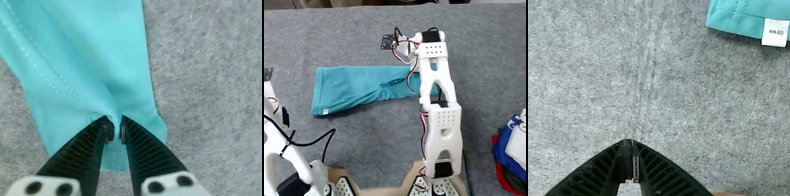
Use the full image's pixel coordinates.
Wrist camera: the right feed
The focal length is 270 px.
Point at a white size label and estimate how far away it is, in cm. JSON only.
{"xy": [776, 31], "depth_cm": 17.3}
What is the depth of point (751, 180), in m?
0.223
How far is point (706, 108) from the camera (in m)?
0.204
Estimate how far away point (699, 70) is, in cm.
19.4
